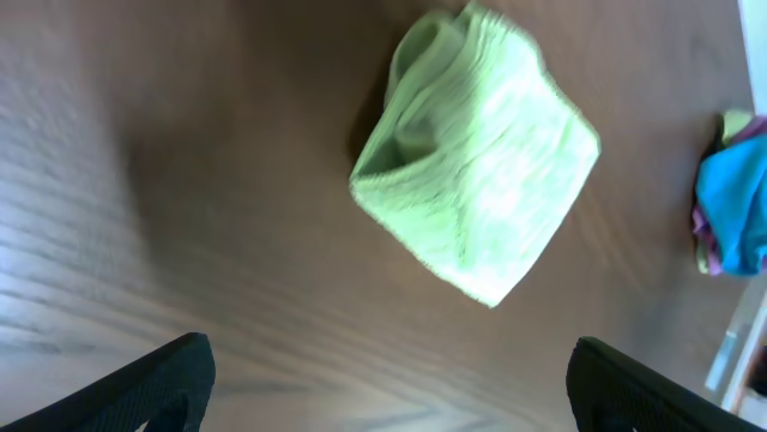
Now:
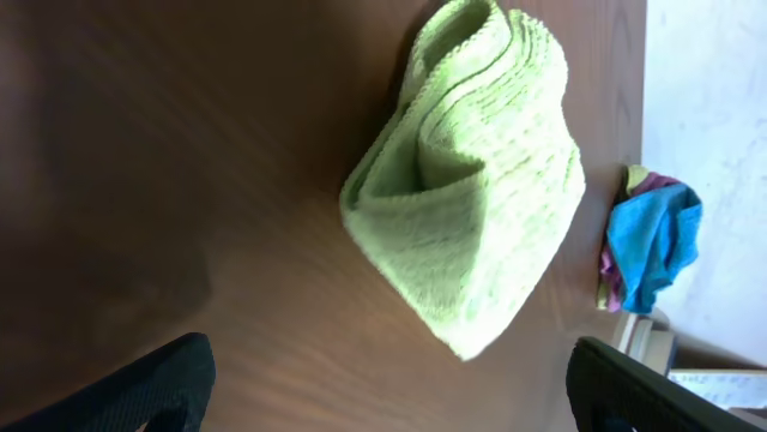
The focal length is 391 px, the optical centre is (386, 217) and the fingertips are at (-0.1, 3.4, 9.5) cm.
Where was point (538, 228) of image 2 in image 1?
[536, 190]
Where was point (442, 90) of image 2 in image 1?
[411, 92]
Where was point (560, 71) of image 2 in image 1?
[523, 57]
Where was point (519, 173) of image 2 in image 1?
[499, 146]
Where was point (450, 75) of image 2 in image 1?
[415, 81]
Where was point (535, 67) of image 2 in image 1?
[491, 61]
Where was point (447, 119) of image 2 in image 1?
[419, 113]
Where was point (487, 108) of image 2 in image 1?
[451, 100]
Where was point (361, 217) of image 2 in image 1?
[361, 192]
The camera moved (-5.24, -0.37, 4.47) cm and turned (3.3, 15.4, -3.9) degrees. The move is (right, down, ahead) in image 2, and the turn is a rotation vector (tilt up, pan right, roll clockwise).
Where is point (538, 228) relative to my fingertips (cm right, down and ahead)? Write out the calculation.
In image 1: (536, 190)
Lens distortion: small
With the camera's turn undone = (536, 190) rotated by (-3.3, -15.4, 3.9) degrees = (425, 220)
Shift in x = 425 − 538 = -113 px
Pixels from centre = 425 − 386 = 39 px
Depth = (focal length × move right − pixels from centre × move ahead) ÷ shift = (391 × (-5.24) − 39 × 4.47) ÷ (-113) = (-2048.84 − 174.33) ÷ (-113) = -2223.17 ÷ (-113) = 19.7 cm
Right of the camera = (x − centre x) × depth ÷ focal length = (538 − 386) × 19.7 ÷ 391 = 7.7 cm
Down from the camera = (y − centre y) × depth ÷ focal length = (228 − 217) × 19.7 ÷ 391 = 0.6 cm
Offset = (right, down, depth) − fingertips = (7.7, 0.6, 19.7) − (-0.1, 3.4, 9.5) = (7.8, -2.8, 10.2) cm
Between the fingers? no
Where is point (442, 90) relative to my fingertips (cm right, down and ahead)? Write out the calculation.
In image 1: (411, 92)
Lens distortion: small
With the camera's turn undone = (411, 92) rotated by (-3.3, -15.4, 3.9) degrees = (313, 113)
Shift in x = 313 − 442 = -129 px
Pixels from centre = 313 − 386 = -73 px
Depth = (focal length × move right − pixels from centre × move ahead) ÷ shift = (391 × (-5.24) − (-73) × 4.47) ÷ (-129) = (-2048.84 − (-326.31)) ÷ (-129) = -1722.53 ÷ (-129) = 13.4 cm
Right of the camera = (x − centre x) × depth ÷ focal length = (442 − 386) × 13.4 ÷ 391 = 1.9 cm
Down from the camera = (y − centre y) × depth ÷ focal length = (90 − 217) × 13.4 ÷ 391 = -4.4 cm
Offset = (right, down, depth) − fingertips = (1.9, -4.4, 13.4) − (-0.1, 3.4, 9.5) = (2.0, -7.8, 3.9) cm
Between the fingers? no
